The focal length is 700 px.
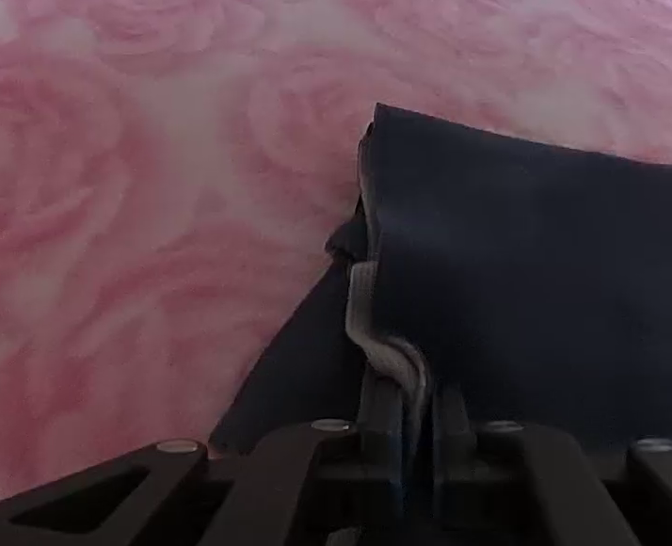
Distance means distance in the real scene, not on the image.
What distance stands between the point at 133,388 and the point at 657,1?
0.428 meters

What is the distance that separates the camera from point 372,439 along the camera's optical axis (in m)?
0.107

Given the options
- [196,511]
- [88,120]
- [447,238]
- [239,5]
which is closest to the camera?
[196,511]

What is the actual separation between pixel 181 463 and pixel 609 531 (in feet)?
0.179

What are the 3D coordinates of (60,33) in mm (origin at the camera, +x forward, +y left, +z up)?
(273, 120, 99)

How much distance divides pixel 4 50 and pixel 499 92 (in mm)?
217

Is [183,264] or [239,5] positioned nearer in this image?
[183,264]

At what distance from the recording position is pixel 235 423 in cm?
16.7

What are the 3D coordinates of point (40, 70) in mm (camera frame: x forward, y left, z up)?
(255, 120, 78)

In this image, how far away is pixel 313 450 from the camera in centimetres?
9.7

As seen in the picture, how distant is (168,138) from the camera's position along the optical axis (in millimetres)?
242

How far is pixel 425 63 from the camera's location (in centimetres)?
30.7

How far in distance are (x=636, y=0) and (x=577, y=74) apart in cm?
14.5

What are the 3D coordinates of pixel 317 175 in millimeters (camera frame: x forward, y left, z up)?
(242, 7, 34)

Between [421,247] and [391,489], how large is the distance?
0.305 ft

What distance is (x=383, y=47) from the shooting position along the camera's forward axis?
1.011ft

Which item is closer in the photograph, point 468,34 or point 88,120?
point 88,120

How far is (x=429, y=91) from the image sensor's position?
0.292 meters

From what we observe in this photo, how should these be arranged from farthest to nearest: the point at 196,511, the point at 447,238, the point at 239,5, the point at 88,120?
1. the point at 239,5
2. the point at 88,120
3. the point at 447,238
4. the point at 196,511

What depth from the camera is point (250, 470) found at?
0.090 meters

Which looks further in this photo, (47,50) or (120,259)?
(47,50)

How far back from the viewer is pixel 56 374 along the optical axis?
6.80 inches

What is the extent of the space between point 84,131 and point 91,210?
0.040 metres
